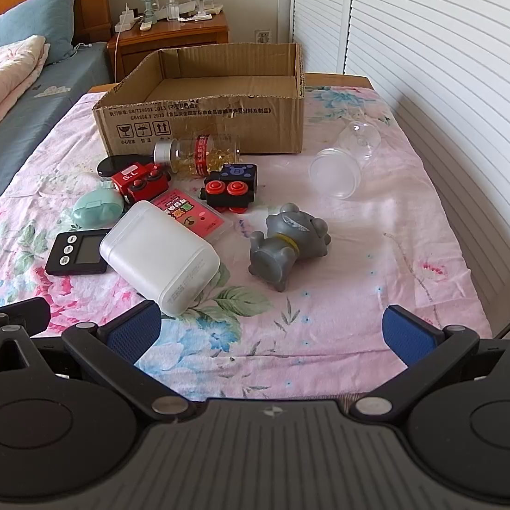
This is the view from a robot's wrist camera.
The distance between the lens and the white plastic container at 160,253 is 24.6 cm.
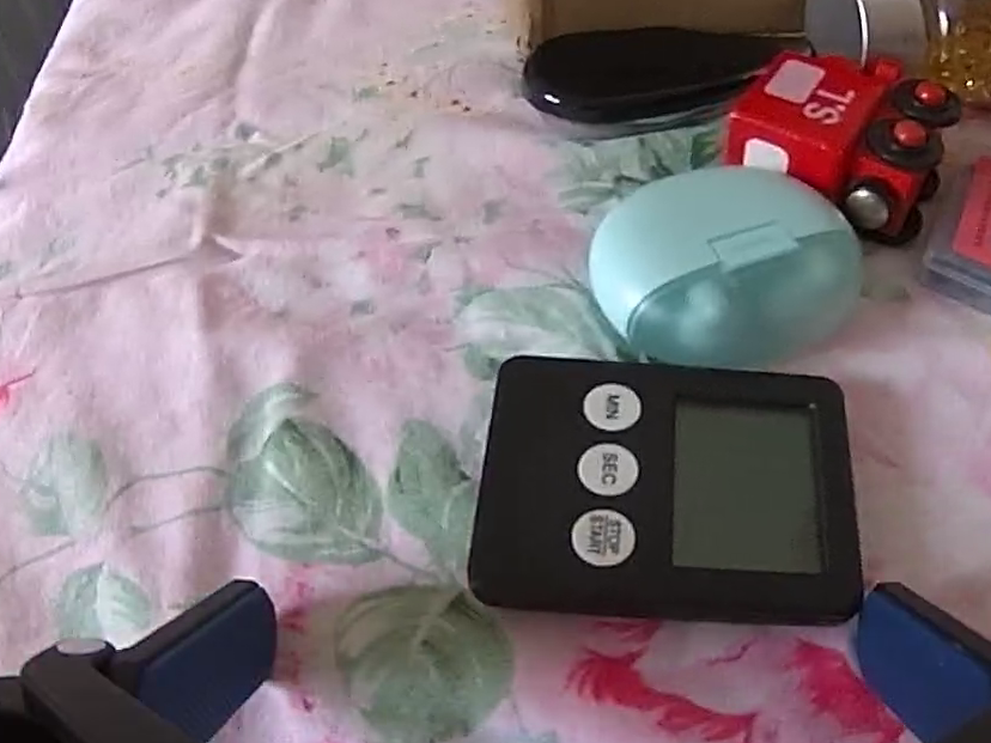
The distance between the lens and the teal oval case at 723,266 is 17.4 cm.
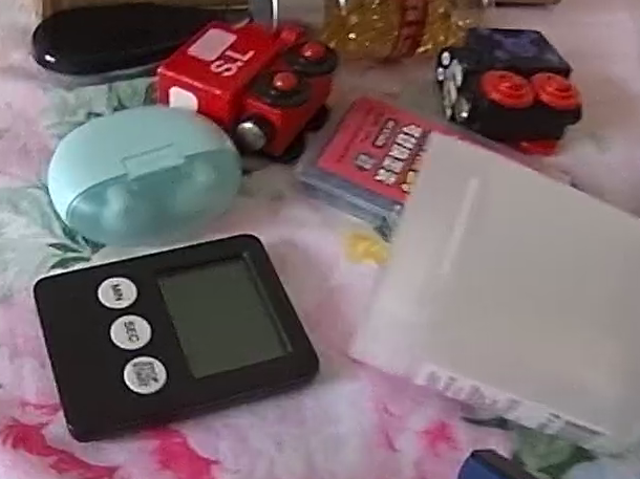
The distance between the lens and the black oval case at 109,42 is 28.4 cm.
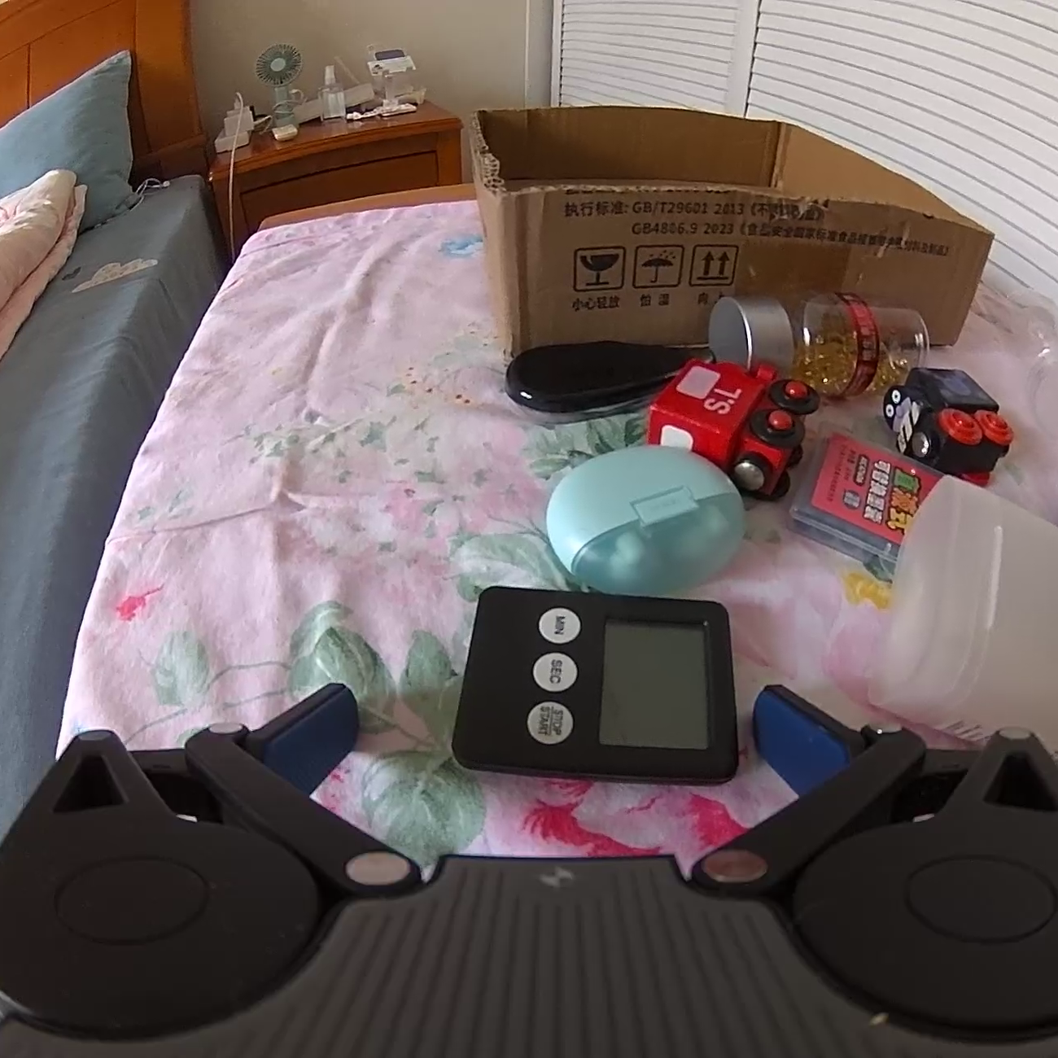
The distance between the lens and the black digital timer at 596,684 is 14.6 cm.
